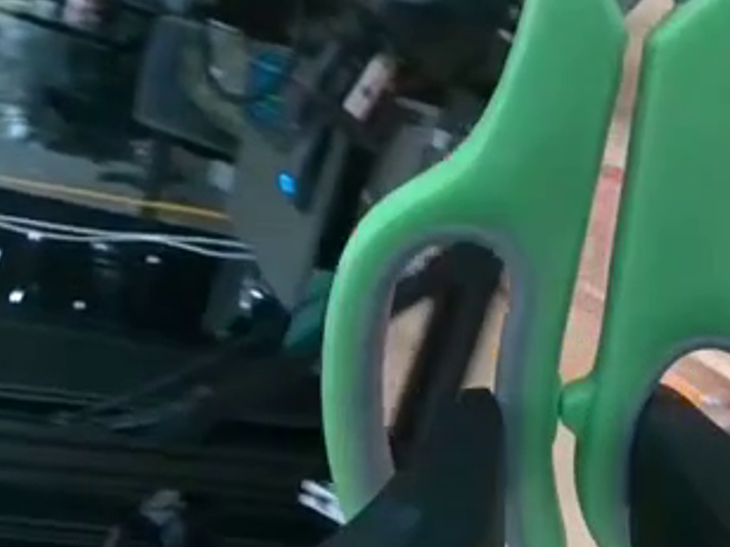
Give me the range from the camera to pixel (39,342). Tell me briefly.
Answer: I'd say 9.6 feet.
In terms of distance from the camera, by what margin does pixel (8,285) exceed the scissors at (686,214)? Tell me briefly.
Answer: Approximately 11.4 feet.
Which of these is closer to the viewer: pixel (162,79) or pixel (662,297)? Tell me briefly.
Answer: Pixel (662,297) is closer to the camera.
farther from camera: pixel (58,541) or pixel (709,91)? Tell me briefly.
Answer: Pixel (58,541), it's more distant.
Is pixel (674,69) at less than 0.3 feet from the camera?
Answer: Yes
